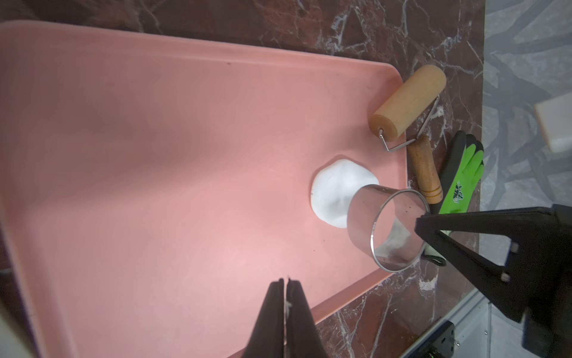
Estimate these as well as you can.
Question: Exercise: find the lateral displacement from the fingertips to the pink tray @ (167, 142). (in centimetres) Leave out the unit. Positive means right.
Answer: -9.0

Question: Is the wooden roller @ (420, 151) on the left or right of the gripper as seen in the photo?
Answer: right

Question: Determine the axial distance between the fingertips and the wooden roller @ (420, 151). (in centimetres) Leave out the unit.
Answer: 20.0

Question: vertical distance from gripper axis to the pink tray (gripper frame)? (in centimetres) Leave out the unit. Count down as positive.
Answer: -4.1

Question: How far must the end effector move forward until its tips are level with the pink tray? (in centimetres) Leave out the unit.
Answer: 8.9

